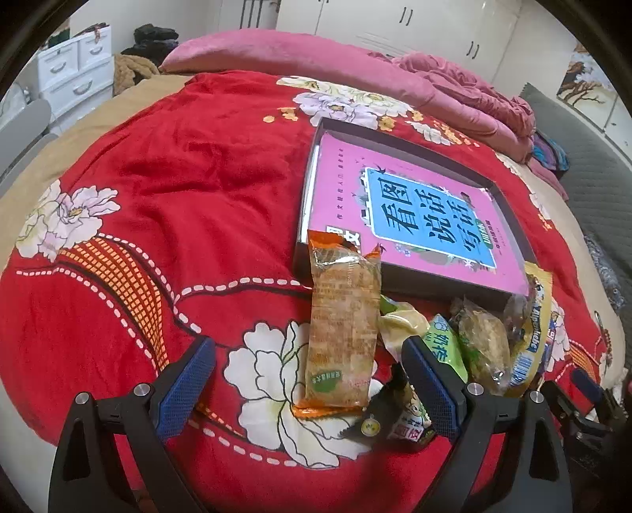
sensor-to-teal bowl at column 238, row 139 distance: Can't see any teal bowl
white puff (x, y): Not in this picture
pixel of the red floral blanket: column 166, row 205
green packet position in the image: column 446, row 347
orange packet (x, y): column 341, row 331
